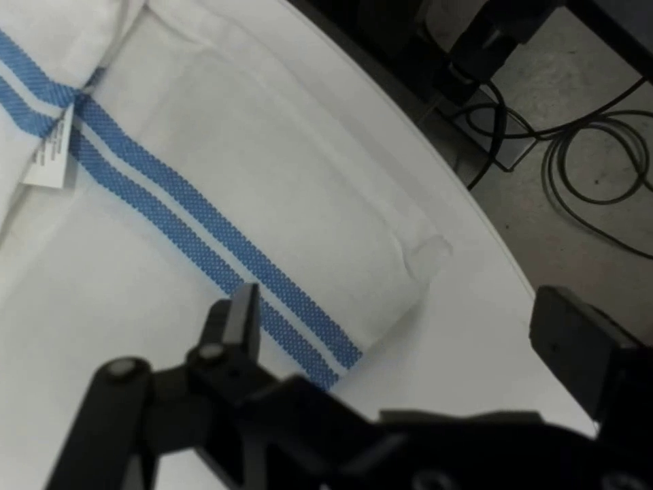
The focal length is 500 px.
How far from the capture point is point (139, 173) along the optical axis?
0.683 ft

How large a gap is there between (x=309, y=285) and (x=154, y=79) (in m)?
0.107

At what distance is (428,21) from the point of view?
3.012ft

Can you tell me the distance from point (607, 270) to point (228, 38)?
1.027 m

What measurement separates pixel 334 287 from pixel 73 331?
0.395 feet

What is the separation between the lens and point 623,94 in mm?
955

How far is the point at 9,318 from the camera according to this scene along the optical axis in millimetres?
222

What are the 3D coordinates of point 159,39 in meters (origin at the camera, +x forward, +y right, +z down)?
(0.199, -0.068, -0.083)

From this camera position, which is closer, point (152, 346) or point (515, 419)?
point (515, 419)

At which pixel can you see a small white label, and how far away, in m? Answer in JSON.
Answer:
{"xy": [51, 157], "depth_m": 0.205}

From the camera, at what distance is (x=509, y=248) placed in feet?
3.333

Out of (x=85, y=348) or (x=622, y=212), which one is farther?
(x=622, y=212)

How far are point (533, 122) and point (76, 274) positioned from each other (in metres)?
0.937

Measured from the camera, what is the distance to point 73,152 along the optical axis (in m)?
0.208

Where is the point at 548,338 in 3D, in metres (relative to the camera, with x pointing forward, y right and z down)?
(0.155, 0.067, 0.028)

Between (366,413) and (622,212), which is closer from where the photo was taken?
(366,413)

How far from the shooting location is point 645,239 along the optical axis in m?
1.016

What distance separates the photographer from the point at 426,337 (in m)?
0.220
